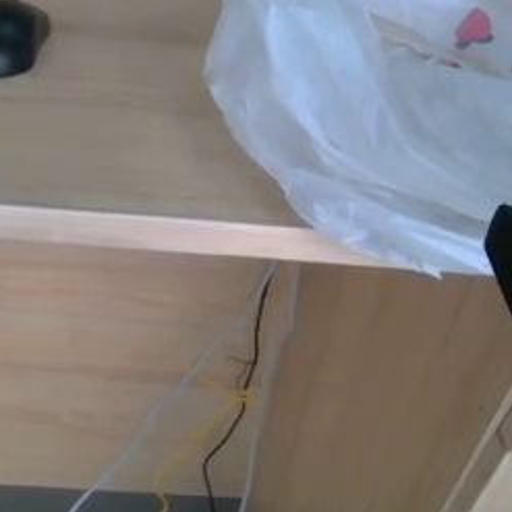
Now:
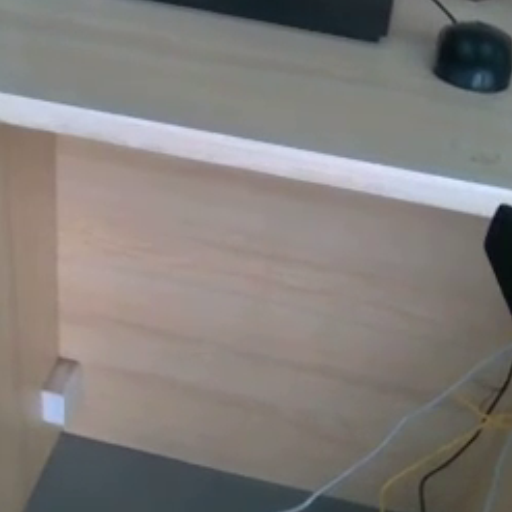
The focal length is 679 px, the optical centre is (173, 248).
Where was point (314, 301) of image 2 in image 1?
[49, 300]
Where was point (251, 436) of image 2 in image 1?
[31, 443]
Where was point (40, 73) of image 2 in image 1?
out of view
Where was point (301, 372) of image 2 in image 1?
[59, 372]
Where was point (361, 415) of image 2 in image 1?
[131, 407]
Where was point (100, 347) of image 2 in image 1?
out of view
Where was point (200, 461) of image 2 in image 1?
out of view
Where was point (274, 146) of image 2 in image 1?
out of view
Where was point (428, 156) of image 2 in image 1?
out of view
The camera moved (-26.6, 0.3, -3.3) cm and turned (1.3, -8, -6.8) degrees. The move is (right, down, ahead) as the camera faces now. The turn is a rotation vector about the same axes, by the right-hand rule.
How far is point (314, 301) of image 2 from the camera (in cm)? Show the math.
In image 1: (49, 300)
Lens distortion: small
Without the rotation = (49, 300) rotated by (-1.3, 8, 6.8) degrees = (139, 305)
Disparity in x = 139 − 314 = -175 px
Pixels from centre = 139 − 173 = -34 px
Depth = (focal length × move right − pixels from centre × move ahead) ÷ disparity = (679 × (-26.6) − (-34) × (-3.3)) ÷ (-175) = (-18061.4 − 112.2) ÷ (-175) = -18173.6 ÷ (-175) = 103.8 cm
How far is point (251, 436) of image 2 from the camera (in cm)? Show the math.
In image 1: (31, 443)
Lens distortion: small
Without the rotation = (31, 443) rotated by (-1.3, 8, 6.8) degrees = (104, 443)
Disparity in x = 104 − 251 = -147 px
Pixels from centre = 104 − 173 = -69 px
Depth = (focal length × move right − pixels from centre × move ahead) ÷ disparity = (679 × (-26.6) − (-69) × (-3.3)) ÷ (-147) = (-18061.4 − 227.7) ÷ (-147) = -18289.1 ÷ (-147) = 124.4 cm
